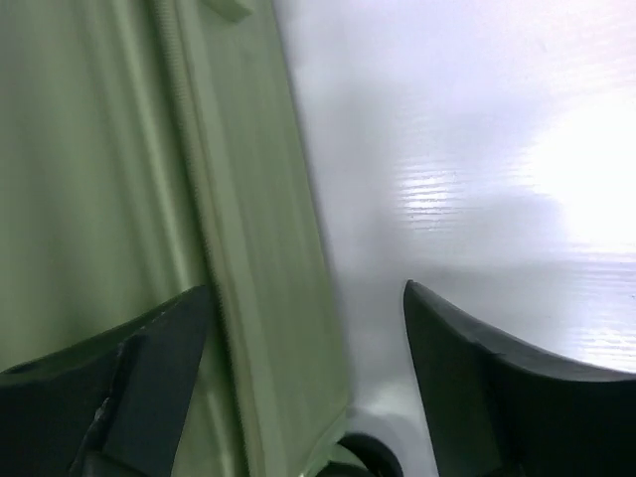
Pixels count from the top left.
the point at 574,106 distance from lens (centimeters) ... 18.9
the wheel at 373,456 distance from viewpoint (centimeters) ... 25.3
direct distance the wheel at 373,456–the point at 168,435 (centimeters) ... 18.7
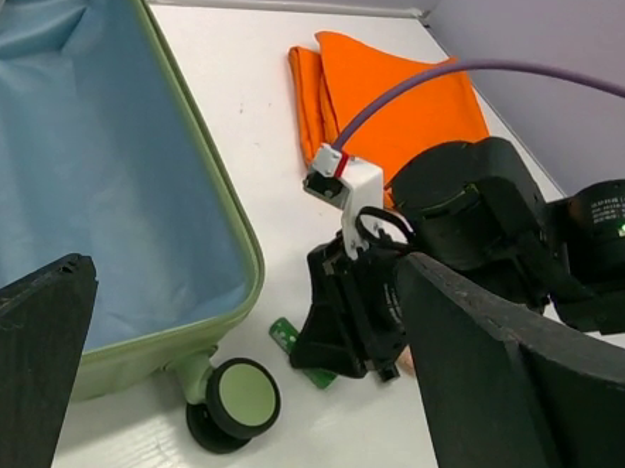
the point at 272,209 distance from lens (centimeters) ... 57.1
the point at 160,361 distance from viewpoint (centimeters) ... 36.9
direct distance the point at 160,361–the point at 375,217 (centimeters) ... 17.6
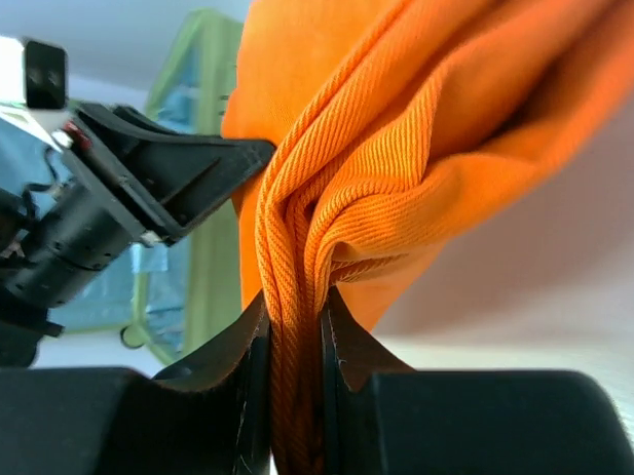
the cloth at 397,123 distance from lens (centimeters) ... 13.5
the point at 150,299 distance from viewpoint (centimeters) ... 73.9
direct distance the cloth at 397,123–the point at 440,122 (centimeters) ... 2.6
